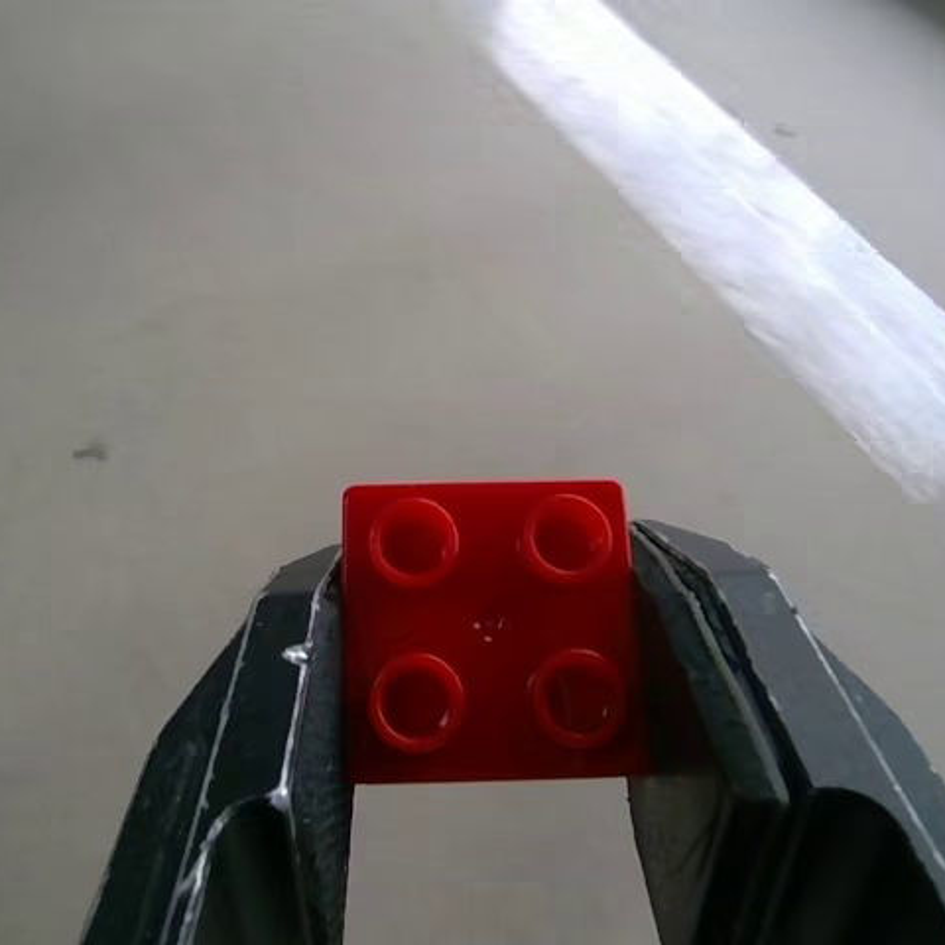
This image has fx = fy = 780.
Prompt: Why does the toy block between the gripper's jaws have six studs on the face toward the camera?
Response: It doesn't have six studs; the face toward the camera has four.

Prompt: I'm curious how wide the red cube @ (x=489, y=630) is. I need it in inches. Use a full sentence.
Response: The real width of the red cube @ (x=489, y=630) is roughly 1.2 inches.

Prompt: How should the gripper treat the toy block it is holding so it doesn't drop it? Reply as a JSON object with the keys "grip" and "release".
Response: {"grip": "keep steady, moderate pressure on the two opposite sides", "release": "open the jaws only once the block is resting on a surface"}

Prompt: What is the depth value of the red cube @ (x=489, y=630)? I need it in inches. Use a full sentence.
Response: The camera's distance to the red cube @ (x=489, y=630) comes out to 3.2 inches.

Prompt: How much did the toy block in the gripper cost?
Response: The photo doesn't show what the block cost, so I can't tell.

